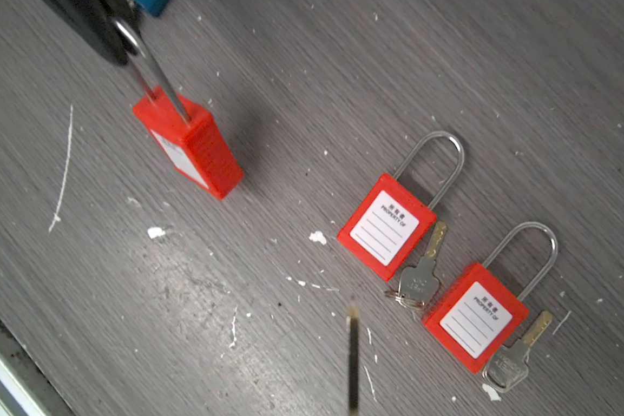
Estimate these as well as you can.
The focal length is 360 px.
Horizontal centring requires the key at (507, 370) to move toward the left.
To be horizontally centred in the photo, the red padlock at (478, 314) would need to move left.
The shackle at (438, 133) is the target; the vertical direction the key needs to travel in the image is up.
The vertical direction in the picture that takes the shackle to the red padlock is down.
